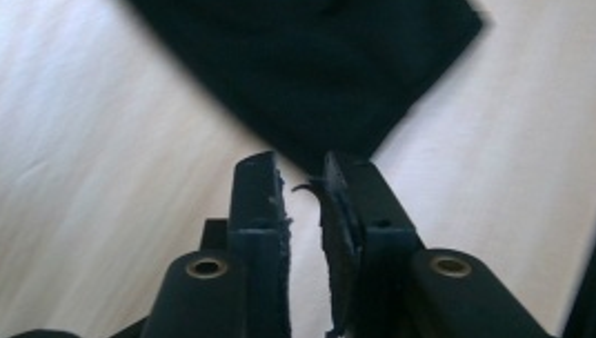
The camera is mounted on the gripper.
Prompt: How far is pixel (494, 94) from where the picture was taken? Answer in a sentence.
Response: The z-distance from the camera to pixel (494, 94) is 0.193 m.

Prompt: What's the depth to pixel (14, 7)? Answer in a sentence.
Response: The photo places pixel (14, 7) at a depth of 0.156 m.

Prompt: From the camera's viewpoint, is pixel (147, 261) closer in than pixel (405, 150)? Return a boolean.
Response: true

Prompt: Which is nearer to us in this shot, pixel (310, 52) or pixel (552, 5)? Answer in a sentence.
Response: Of pixel (310, 52) and pixel (552, 5), the camera is closer to pixel (310, 52).

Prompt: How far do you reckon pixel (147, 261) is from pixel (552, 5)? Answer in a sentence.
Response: Between pixel (147, 261) and pixel (552, 5), the distance is 0.188 m.

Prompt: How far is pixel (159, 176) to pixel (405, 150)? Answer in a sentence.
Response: The direct distance between pixel (159, 176) and pixel (405, 150) works out to 0.089 m.

